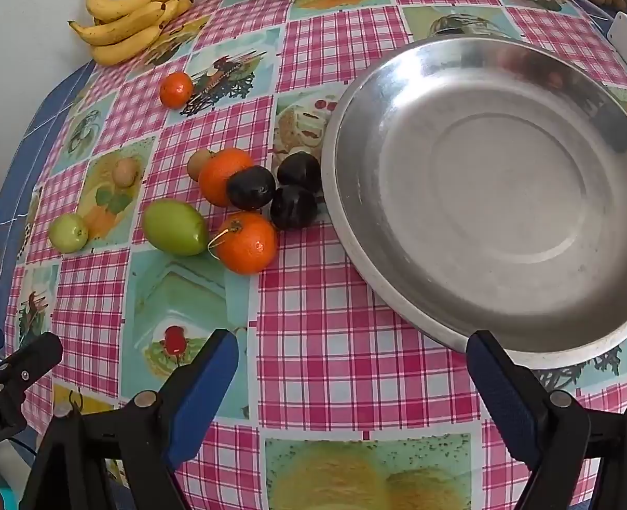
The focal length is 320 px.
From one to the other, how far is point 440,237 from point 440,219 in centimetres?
1.1

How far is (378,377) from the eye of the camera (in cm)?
16.0

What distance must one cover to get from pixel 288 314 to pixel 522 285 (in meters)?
0.14

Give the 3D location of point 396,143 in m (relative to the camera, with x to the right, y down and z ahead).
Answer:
(0.055, -0.076, 0.201)

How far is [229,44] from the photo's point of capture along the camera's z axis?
300 millimetres

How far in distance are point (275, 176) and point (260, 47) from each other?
0.590 feet

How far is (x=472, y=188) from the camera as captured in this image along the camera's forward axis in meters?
0.18

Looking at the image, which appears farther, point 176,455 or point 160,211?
point 160,211

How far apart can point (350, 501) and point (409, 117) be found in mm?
250

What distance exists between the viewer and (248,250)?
6.86 inches

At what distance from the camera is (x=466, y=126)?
193 mm

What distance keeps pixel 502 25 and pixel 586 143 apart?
0.16m

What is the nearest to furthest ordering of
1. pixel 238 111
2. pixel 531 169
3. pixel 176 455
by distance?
pixel 176 455
pixel 531 169
pixel 238 111

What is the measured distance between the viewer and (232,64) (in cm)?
28.5

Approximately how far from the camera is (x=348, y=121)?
7.23 inches

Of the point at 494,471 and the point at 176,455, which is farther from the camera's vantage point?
the point at 494,471

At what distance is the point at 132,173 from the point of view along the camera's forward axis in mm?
256

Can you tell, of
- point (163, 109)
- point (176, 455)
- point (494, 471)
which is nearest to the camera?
point (176, 455)

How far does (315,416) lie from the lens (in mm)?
160

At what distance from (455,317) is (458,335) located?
2.3cm

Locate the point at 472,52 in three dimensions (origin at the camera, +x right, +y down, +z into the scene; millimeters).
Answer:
(117, -157, 186)

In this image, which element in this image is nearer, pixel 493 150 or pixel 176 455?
pixel 176 455

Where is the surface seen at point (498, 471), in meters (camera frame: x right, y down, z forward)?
(0.094, 0.118, 0.120)
